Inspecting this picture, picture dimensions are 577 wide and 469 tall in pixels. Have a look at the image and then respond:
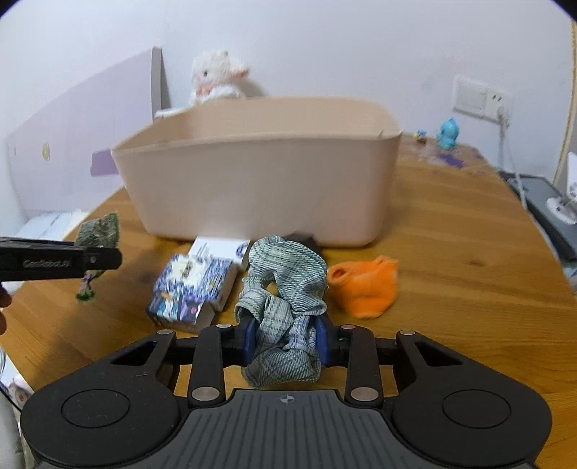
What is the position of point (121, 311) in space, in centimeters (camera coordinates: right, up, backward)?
(-15.7, -5.5, -21.9)

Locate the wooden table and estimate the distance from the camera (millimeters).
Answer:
(469, 271), 227 millimeters

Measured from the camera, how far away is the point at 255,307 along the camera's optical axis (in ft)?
0.410

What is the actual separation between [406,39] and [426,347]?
66.2cm

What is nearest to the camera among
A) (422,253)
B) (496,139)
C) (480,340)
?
(480,340)

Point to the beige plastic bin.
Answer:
(260, 184)

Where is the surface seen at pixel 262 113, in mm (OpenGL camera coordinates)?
(-35, 203, -355)

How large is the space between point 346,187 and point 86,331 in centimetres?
27.2

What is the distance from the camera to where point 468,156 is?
471 mm

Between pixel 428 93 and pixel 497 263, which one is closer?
pixel 497 263

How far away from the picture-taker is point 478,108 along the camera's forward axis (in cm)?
46.2

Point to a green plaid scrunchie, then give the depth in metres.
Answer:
[284,288], 0.129 metres

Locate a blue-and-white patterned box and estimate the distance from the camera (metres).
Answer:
[190,288], 0.208 metres

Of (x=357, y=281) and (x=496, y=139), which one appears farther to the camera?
(x=496, y=139)

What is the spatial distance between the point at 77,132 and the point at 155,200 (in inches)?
35.47

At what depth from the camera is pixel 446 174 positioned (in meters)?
0.396

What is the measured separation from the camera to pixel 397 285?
224mm

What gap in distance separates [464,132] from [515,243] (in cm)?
42.6

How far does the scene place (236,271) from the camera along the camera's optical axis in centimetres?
23.8

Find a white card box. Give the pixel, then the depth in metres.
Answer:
[219,249], 0.253 metres

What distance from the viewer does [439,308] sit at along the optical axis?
0.653ft

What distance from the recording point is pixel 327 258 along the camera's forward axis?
0.257 metres
